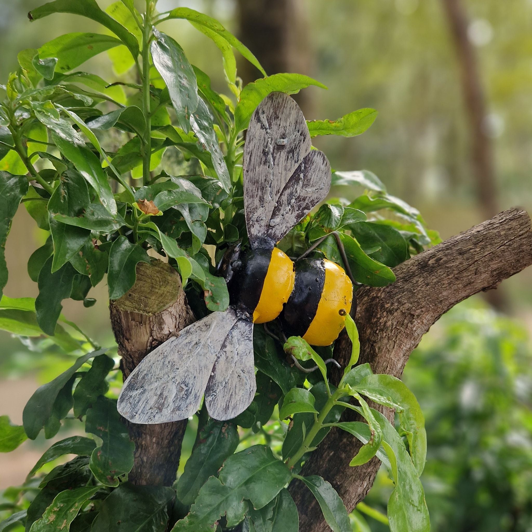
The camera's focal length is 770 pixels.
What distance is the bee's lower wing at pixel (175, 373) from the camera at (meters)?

Roughly 0.597 m

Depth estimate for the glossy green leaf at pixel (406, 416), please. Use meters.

Roughly 0.638 m

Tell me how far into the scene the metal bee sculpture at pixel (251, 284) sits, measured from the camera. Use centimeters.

Roughly 63.1 cm

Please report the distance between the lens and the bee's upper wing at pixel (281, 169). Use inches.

Roughly 25.8 in

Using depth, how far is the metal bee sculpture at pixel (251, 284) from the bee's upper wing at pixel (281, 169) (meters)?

Roughly 0.103 m

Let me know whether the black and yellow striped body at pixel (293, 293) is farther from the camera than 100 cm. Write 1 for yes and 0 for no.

0

